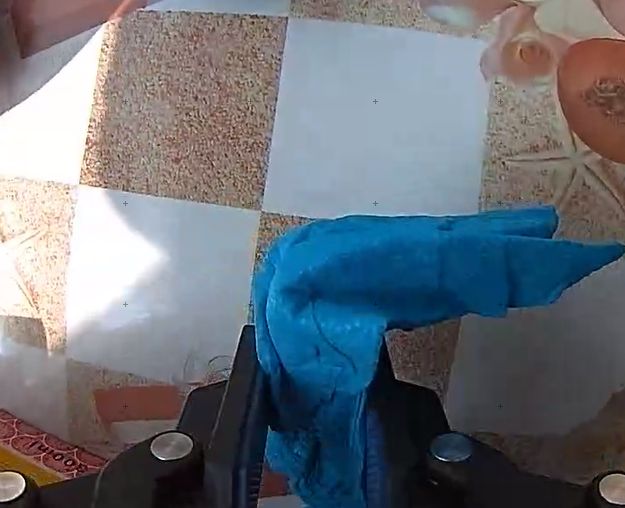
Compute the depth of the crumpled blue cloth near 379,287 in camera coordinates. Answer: 3.4 inches.
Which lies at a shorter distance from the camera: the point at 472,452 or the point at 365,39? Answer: The point at 472,452.
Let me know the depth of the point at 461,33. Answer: 6.2 inches.
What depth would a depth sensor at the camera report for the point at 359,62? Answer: 6.4 inches.
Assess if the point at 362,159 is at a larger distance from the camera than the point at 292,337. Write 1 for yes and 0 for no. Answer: 1
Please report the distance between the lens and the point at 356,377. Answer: 3.6 inches.
